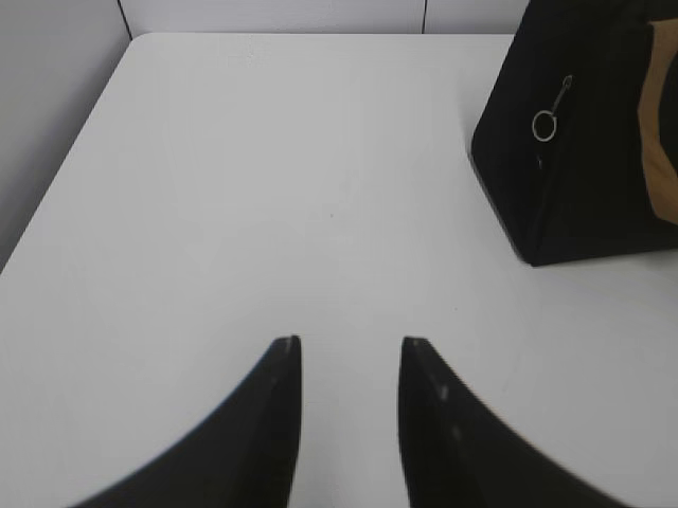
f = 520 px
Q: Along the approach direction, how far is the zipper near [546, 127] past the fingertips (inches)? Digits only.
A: 9.6
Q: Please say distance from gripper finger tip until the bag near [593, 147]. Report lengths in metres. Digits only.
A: 0.264
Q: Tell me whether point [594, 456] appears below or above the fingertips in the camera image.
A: Below.
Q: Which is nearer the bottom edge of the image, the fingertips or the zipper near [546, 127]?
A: The fingertips.
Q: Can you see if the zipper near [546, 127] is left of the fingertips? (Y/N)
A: N.
